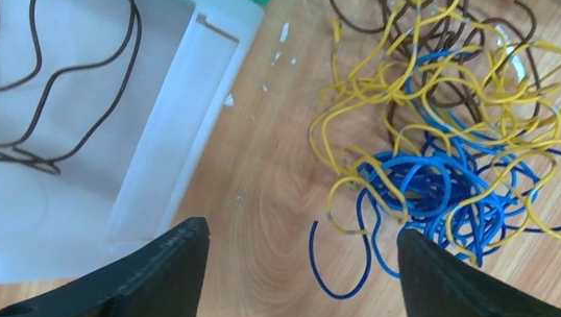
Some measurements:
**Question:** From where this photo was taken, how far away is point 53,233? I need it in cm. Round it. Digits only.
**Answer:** 17

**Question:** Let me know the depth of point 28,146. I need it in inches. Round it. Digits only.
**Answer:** 8

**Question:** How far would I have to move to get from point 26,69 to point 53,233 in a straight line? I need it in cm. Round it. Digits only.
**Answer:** 8

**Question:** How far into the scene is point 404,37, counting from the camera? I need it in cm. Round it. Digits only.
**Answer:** 20

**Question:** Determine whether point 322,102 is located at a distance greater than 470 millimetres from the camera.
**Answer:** no

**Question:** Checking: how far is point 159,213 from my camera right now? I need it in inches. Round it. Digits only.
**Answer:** 7

